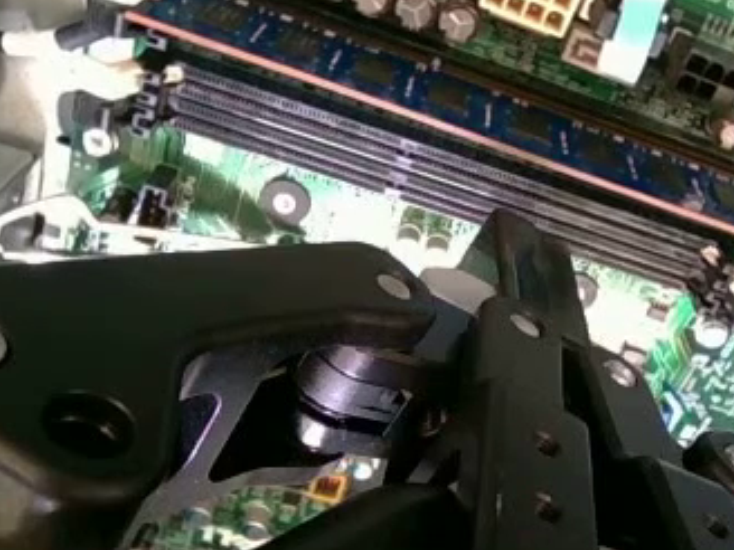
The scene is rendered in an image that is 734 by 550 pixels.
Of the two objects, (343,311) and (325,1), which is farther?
(325,1)

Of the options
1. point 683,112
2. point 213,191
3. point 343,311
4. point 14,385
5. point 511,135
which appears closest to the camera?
point 14,385

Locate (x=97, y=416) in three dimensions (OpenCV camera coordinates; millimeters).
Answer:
(-22, 12, 76)

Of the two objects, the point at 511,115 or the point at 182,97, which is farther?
the point at 182,97

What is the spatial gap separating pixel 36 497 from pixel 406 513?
3.3 centimetres

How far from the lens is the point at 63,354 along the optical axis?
0.079m

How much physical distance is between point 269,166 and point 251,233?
1.9cm

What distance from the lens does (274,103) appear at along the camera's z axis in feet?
0.644

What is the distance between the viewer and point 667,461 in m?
0.102

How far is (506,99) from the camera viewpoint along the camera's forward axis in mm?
180

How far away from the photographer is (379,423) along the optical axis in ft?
0.371

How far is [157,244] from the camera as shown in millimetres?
216

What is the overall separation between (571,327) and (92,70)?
0.372 feet

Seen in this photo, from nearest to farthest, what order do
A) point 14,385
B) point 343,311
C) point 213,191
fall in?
point 14,385, point 343,311, point 213,191

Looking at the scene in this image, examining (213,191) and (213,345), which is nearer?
(213,345)

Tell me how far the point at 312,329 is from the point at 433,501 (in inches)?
0.98

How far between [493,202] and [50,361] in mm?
140

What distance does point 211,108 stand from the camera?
0.654 ft

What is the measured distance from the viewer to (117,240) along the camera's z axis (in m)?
0.214

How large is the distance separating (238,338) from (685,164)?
0.417ft

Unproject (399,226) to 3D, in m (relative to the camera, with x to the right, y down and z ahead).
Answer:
(0.008, -0.012, 0.215)

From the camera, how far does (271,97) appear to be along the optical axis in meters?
0.196

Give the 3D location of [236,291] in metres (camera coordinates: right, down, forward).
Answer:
(-0.014, 0.002, 0.098)
